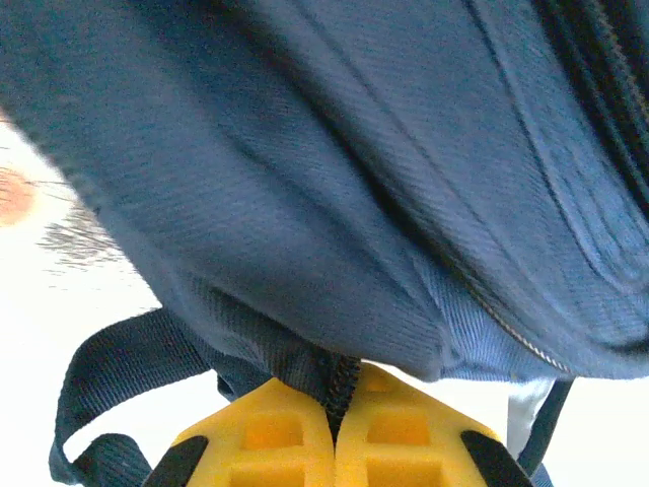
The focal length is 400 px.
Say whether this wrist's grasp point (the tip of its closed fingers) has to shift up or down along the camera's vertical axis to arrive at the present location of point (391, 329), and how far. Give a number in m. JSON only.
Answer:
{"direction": "up", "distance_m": 0.019}

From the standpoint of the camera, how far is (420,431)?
2.68 inches

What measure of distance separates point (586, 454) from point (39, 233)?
358 mm

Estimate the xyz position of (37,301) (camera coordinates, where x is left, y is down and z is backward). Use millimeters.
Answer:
(124, 24, -166)

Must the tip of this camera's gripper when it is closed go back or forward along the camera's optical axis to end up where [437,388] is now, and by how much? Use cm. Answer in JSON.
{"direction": "forward", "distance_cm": 13.5}

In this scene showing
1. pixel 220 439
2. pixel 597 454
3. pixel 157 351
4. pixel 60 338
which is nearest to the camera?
pixel 220 439

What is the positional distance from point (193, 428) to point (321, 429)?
0.85 inches

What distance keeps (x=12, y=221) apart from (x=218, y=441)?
0.526 ft

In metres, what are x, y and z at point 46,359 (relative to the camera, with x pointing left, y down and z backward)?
(0.120, 0.049, -0.166)

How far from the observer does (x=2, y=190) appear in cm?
16.4

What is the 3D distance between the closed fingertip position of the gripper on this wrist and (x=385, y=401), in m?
0.023

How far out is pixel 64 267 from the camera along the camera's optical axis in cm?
17.0

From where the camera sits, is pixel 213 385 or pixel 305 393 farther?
pixel 213 385

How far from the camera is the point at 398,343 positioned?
0.070 meters

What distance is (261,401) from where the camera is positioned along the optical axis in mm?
74

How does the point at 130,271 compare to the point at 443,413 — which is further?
the point at 130,271

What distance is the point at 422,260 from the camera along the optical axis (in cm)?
7.3

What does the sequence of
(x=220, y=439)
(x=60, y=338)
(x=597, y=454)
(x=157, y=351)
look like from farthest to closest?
(x=597, y=454) > (x=60, y=338) > (x=157, y=351) > (x=220, y=439)

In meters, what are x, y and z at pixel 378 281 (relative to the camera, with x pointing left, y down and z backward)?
(-0.009, 0.007, -0.069)

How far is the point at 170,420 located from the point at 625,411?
1.036 ft

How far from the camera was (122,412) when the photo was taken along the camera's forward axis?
0.175 meters

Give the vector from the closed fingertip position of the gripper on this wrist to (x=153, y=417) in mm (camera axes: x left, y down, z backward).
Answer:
(82, 45, -85)

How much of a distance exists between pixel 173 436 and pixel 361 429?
15.3cm

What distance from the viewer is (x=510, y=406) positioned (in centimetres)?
23.4

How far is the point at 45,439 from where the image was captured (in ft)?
0.538

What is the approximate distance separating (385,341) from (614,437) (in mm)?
318

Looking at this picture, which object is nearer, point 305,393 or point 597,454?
point 305,393
